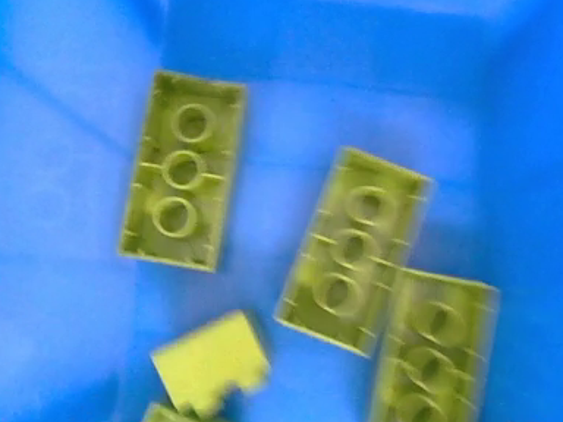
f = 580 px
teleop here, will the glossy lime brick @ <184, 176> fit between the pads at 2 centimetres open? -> No
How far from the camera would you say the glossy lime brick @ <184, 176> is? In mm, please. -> 198 millimetres
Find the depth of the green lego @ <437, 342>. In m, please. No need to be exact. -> 0.19 metres
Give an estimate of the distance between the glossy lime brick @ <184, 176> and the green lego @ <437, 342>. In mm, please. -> 103 millimetres
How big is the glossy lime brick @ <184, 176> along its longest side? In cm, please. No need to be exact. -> 6 centimetres
